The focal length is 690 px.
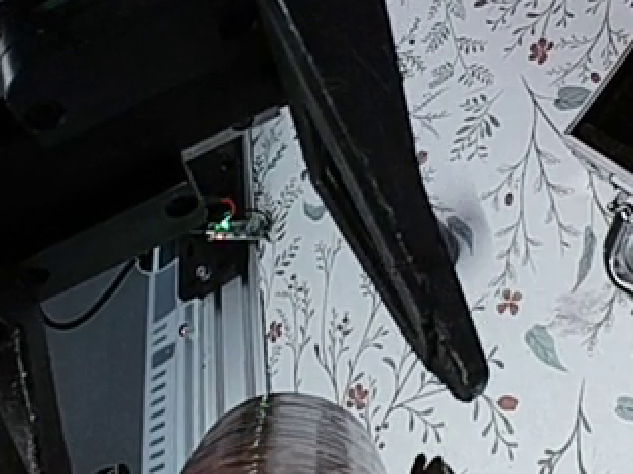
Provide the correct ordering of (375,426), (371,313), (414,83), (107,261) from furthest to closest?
(414,83)
(371,313)
(375,426)
(107,261)

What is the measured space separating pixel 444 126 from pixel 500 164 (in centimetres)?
6.0

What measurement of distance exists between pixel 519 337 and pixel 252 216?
0.840 feet

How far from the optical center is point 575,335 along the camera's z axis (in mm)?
318

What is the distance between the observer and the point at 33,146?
139 mm

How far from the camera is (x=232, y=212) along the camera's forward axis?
1.793ft

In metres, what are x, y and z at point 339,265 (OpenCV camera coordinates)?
(0.015, 0.018, 0.451)

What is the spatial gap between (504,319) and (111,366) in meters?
0.365

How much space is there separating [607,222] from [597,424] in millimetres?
102

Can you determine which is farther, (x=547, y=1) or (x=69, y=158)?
(x=547, y=1)

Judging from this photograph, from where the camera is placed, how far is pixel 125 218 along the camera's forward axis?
6.06 inches

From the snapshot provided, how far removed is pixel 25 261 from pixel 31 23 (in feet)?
0.194

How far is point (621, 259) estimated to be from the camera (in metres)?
0.314

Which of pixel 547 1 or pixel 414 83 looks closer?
pixel 547 1

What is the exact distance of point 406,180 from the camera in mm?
109

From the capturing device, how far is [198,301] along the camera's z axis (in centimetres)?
53.5

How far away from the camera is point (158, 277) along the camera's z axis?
1.936 feet

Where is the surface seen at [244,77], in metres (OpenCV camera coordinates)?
(-0.016, -0.036, 0.152)

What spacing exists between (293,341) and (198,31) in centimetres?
34.4

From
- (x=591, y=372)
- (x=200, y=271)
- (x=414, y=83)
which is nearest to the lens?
(x=591, y=372)

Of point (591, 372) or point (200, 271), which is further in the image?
point (200, 271)

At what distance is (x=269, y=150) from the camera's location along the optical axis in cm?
56.4

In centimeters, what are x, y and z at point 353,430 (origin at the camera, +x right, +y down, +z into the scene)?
(0.7, 3.5, 12.1)
